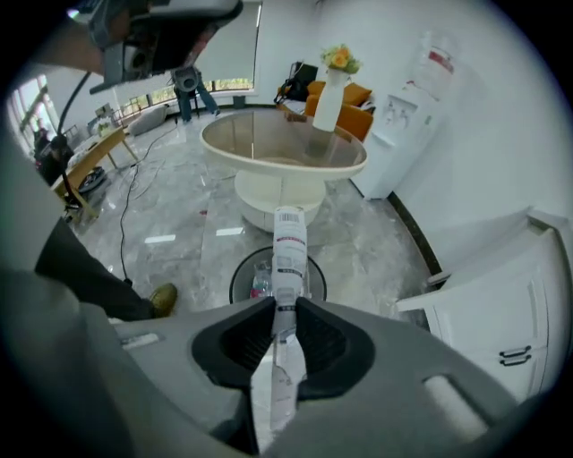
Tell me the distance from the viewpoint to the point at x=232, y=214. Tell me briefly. 73.4cm or so.
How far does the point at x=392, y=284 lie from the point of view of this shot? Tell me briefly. That's 64.2cm.
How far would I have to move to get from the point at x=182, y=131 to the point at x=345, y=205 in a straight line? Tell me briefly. About 249.3cm, straight-line.
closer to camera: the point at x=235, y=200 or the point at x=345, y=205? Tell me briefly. The point at x=235, y=200 is nearer.
